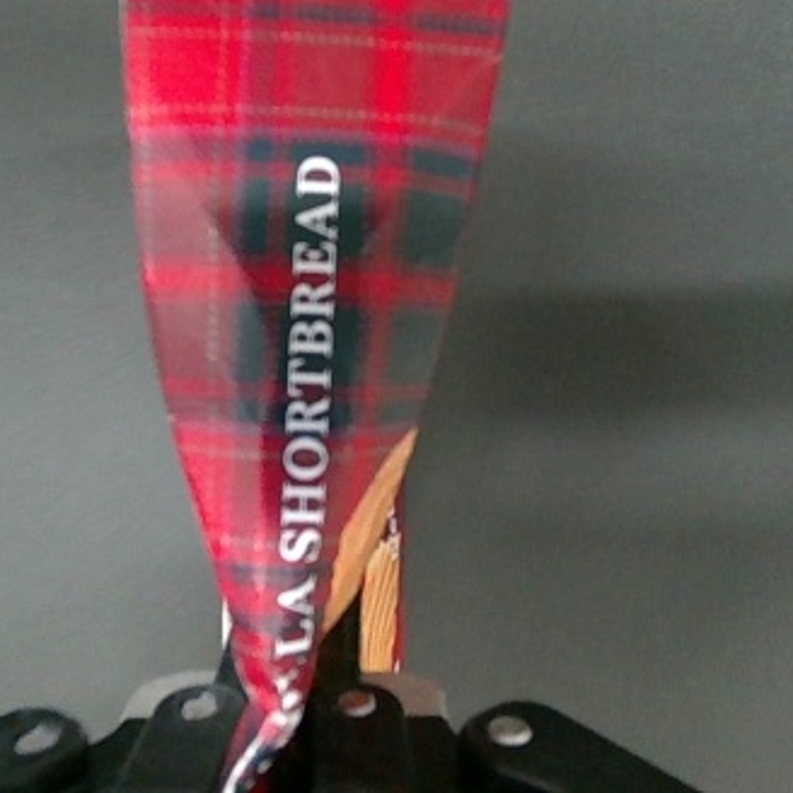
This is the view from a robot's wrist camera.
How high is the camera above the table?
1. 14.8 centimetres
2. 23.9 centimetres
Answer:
2. 23.9 centimetres
